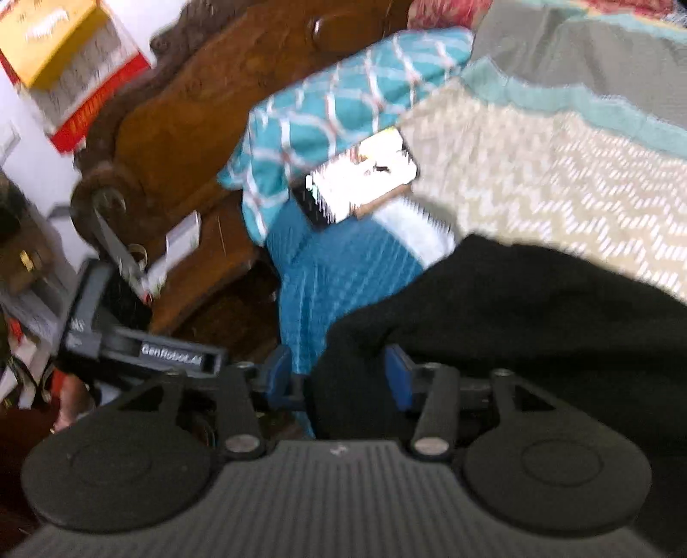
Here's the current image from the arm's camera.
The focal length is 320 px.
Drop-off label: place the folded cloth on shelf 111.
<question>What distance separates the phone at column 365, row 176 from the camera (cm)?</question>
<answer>Roughly 43.6 centimeters.</answer>
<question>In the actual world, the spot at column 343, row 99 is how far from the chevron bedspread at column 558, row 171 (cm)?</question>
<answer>Roughly 43.1 centimeters.</answer>
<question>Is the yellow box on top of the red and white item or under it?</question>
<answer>The yellow box is on top of the red and white item.</answer>
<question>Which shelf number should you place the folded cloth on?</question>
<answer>You should place the folded cloth on shelf 111.</answer>
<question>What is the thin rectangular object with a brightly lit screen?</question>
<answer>A phone</answer>
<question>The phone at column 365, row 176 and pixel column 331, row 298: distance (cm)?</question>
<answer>Roughly 19.5 centimeters.</answer>
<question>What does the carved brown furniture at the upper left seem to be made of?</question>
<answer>It seems to be made of wood.</answer>
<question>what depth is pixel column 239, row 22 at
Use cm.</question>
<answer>Roughly 58.2 centimeters.</answer>
